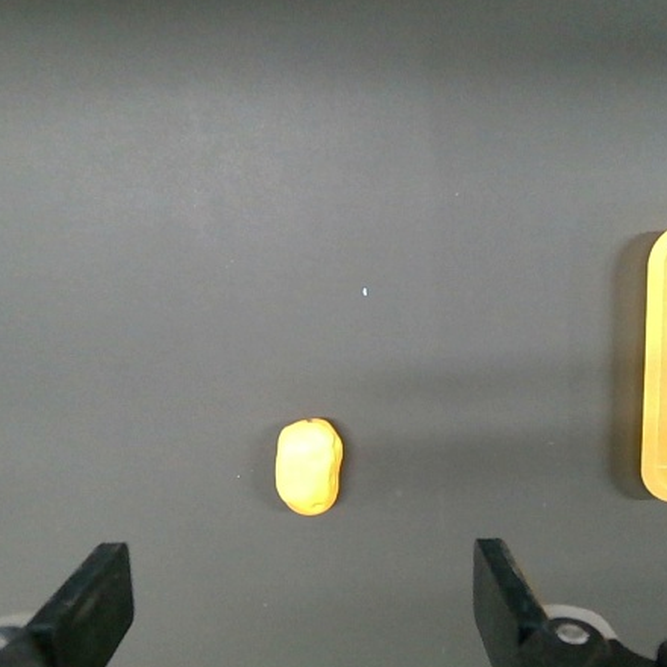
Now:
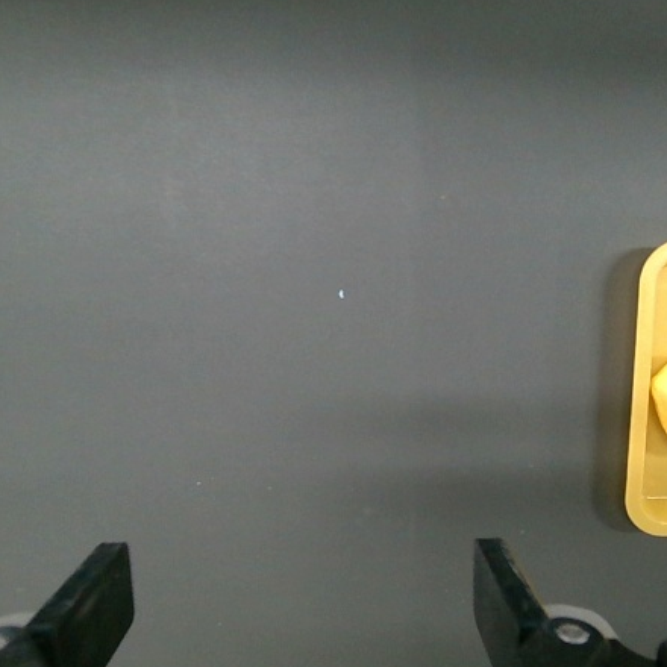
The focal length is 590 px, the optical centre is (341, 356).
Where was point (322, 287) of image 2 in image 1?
[345, 286]
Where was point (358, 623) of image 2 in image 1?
[395, 597]
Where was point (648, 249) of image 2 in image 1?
[655, 233]
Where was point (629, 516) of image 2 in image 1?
[645, 485]
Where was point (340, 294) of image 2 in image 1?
[363, 292]
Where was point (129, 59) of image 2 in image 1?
[151, 78]
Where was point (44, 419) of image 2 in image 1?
[91, 423]
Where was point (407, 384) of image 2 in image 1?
[430, 372]
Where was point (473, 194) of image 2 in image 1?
[486, 189]
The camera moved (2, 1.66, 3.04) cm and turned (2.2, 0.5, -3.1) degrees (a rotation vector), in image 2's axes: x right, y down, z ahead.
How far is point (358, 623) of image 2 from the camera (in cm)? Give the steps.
Match in image 1: (395, 597)
Lens distortion: small
Corrected for the turn = (395, 597) rotated by (-2.2, -0.5, 3.1) degrees = (377, 626)
Shift in x = 377 − 358 = 19 px
Pixels from centre = 377 − 341 = 36 px
Depth = (focal length × move right − pixels from centre × move ahead) / shift = (590 × 2 − 36 × 3.04) / 19 = (1180 − 109.44) / 19 = 1070.56 / 19 = 56.3 cm
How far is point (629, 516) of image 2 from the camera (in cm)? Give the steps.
Match in image 1: (645, 485)
Lens distortion: small
Corrected for the turn = (645, 485) rotated by (-2.2, -0.5, 3.1) degrees = (633, 525)
Shift in y = 525 − 516 = 9 px, too small to triangulate
Estimated depth ≈ 55.0 cm
